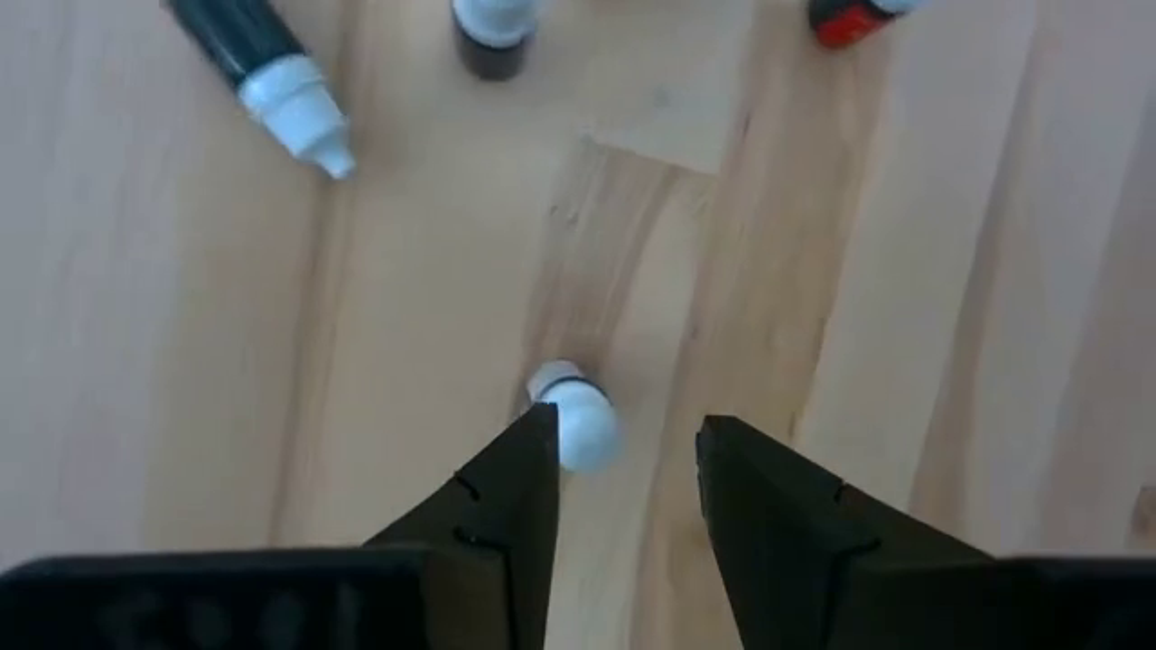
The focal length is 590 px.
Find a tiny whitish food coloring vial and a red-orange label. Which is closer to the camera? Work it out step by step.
Tiny whitish food coloring vial: at (250, 46), depth ≈ 12.1 cm
Red-orange label: at (833, 33), depth ≈ 15.4 cm
Comparison: 12.1 < 15.4
Answer: tiny whitish food coloring vial
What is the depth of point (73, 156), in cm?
13.3
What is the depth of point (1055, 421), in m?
0.19
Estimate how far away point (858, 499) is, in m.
0.07
